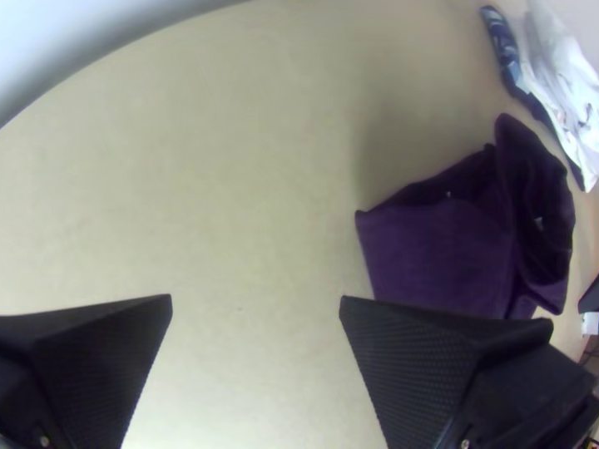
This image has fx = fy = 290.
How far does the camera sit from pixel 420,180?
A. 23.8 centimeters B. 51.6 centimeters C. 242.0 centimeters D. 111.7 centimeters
A.
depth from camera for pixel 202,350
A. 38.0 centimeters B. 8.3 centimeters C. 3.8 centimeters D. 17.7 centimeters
D.
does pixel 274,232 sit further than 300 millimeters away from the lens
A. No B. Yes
A.
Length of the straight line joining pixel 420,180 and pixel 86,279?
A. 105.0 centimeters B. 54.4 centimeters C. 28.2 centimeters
C.
